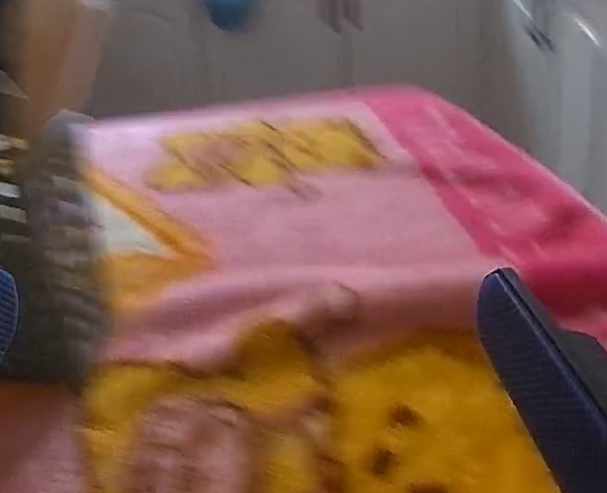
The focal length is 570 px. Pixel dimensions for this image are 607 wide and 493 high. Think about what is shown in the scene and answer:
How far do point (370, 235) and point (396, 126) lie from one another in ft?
0.74

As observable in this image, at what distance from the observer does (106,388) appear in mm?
261

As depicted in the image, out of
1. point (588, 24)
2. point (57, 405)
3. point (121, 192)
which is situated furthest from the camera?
point (588, 24)

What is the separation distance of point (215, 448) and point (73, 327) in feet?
0.27

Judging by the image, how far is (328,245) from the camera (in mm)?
371

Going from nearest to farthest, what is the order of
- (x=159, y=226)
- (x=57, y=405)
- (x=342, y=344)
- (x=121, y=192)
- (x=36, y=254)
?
(x=36, y=254)
(x=57, y=405)
(x=342, y=344)
(x=159, y=226)
(x=121, y=192)

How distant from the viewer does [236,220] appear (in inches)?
16.24

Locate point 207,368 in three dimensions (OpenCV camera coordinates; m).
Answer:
(-0.045, 0.060, 0.271)

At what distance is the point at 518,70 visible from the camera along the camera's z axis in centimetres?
123.1

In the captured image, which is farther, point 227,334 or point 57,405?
point 227,334

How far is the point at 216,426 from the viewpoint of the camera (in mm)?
241

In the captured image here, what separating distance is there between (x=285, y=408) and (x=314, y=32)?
4.511 ft

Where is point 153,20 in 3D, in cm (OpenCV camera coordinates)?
(-42.2, -62.9, 147.8)

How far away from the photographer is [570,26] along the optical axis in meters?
0.87

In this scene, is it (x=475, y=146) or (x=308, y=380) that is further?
(x=475, y=146)

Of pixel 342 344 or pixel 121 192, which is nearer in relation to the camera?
pixel 342 344

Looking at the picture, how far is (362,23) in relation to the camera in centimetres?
144.0

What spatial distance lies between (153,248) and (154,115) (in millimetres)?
1344

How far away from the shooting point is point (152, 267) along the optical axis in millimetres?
360

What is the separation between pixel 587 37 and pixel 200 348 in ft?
2.69

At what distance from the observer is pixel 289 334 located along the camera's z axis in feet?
0.94

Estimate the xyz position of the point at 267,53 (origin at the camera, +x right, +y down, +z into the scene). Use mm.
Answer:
(-95, -528, 1501)

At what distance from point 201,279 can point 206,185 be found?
15.1cm
